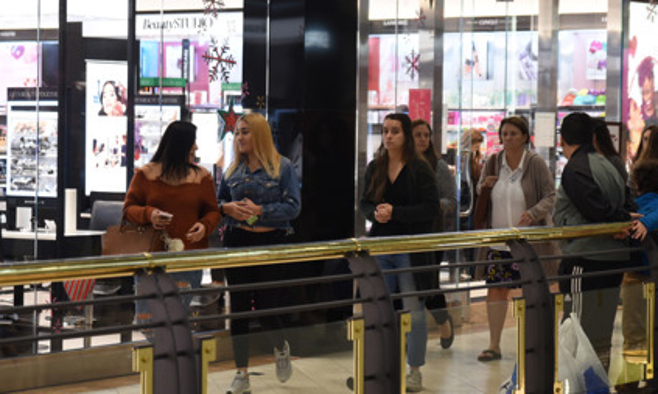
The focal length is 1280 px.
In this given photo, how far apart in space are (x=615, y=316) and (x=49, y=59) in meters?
3.56

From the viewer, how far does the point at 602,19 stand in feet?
38.2

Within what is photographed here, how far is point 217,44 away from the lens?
814cm

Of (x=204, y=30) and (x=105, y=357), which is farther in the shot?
(x=204, y=30)

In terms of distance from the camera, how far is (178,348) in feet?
11.9

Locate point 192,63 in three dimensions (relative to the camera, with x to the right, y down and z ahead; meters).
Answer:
(-0.87, -0.85, 8.02)

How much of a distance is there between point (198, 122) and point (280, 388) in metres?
4.22

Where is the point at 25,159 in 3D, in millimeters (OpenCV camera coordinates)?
(-1722, -211, 7173)

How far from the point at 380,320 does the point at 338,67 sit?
4.35 metres

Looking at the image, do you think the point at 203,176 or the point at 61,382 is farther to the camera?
the point at 203,176

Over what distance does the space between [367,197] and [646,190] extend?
5.30 ft

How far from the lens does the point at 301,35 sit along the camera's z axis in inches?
323

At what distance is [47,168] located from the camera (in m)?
7.28

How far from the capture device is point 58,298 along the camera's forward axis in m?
7.04

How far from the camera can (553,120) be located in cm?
1118

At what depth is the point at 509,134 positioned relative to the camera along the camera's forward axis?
307 inches

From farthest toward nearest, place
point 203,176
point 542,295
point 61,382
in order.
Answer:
point 203,176, point 542,295, point 61,382

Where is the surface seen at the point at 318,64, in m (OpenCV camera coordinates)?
(-0.07, -0.86, 8.31)

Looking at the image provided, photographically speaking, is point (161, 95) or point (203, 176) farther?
point (161, 95)

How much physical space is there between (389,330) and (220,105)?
419 cm

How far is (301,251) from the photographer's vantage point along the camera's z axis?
425 centimetres

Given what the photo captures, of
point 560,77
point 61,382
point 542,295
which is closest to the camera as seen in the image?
point 61,382

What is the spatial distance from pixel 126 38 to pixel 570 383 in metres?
3.65
